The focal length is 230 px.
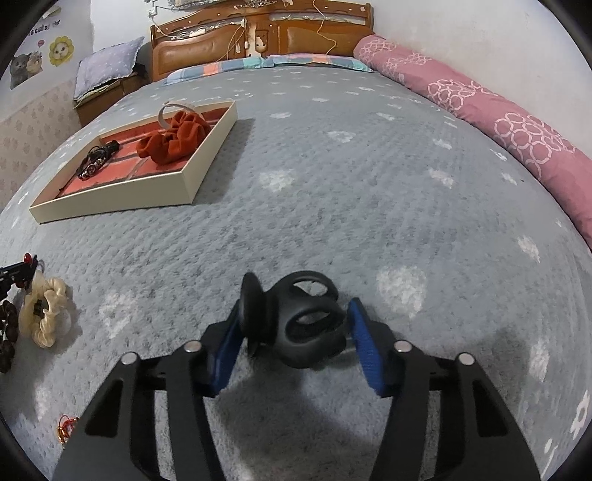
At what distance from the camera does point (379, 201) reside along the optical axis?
18.9cm

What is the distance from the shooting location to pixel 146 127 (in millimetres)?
322

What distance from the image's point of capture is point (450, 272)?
0.138 m

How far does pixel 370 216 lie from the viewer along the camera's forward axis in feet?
0.576

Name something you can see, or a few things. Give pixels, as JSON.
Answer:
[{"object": "wooden headboard", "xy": [258, 33]}, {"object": "pink rolled quilt", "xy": [481, 106]}]

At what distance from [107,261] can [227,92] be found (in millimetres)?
601

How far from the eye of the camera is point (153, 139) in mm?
211

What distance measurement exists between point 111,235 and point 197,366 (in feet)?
0.582

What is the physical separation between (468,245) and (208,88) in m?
0.864

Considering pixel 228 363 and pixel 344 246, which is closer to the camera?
pixel 228 363

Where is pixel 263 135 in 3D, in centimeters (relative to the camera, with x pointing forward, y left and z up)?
(28.6, 4.5, 14.7)

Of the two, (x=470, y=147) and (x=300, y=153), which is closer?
(x=300, y=153)

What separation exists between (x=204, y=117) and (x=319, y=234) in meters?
0.319

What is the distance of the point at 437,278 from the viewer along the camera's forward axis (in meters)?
0.135

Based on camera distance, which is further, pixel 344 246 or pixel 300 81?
pixel 300 81

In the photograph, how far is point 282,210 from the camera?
0.181 m

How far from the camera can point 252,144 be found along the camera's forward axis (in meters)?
0.269

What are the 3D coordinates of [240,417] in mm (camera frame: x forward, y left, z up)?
(85, 27, -85)
